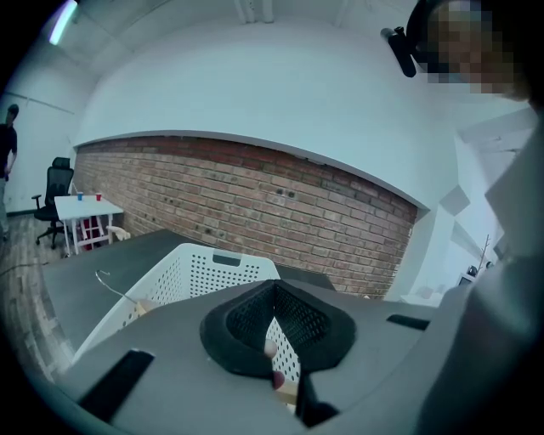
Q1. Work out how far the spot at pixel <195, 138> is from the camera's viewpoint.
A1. 72.5 cm.

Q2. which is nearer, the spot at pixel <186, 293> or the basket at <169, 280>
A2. The basket at <169, 280>, I think.

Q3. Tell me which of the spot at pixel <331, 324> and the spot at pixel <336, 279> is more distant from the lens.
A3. The spot at pixel <336, 279>, it's more distant.

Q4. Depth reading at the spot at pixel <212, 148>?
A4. I'd say 73.2 cm.

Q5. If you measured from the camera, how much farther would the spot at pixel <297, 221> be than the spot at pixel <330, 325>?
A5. Looks like 72.4 cm.

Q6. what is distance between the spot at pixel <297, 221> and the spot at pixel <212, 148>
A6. Around 72.5 cm, point to point.

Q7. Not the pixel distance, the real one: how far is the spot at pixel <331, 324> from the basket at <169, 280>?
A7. It's about 33.1 cm.

